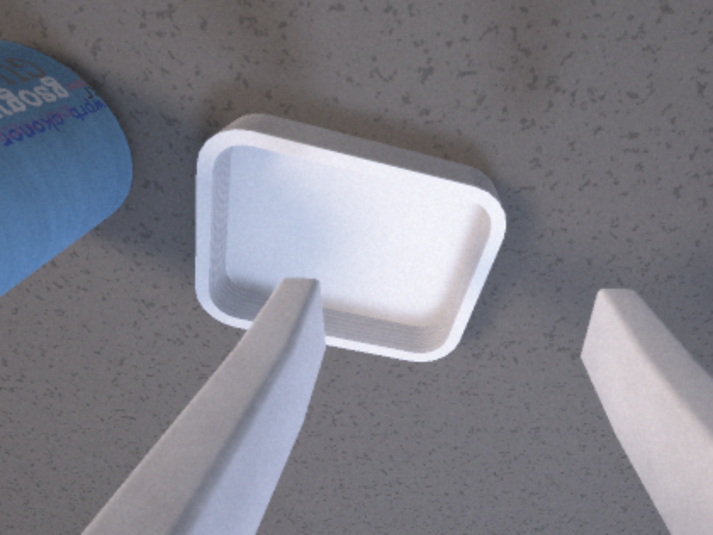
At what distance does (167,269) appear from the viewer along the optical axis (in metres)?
0.215

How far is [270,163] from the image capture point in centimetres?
17.2

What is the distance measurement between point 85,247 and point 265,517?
0.235 metres

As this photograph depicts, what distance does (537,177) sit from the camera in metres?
0.162

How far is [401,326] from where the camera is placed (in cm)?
21.1

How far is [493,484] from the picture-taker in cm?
29.1

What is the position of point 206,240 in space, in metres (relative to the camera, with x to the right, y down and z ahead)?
(-0.057, -0.012, 0.176)

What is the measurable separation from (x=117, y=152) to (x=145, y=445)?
20.6 centimetres

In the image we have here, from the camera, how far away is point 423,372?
0.774 ft

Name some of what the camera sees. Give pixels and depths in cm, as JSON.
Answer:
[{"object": "tray", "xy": [343, 233], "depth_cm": 18.7}]

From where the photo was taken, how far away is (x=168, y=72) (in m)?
0.160

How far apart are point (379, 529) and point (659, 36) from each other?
13.94 inches

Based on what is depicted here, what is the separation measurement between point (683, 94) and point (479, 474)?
0.253 m

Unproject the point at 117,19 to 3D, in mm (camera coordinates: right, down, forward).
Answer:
(-81, -87, 152)

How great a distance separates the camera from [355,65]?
14.8 cm
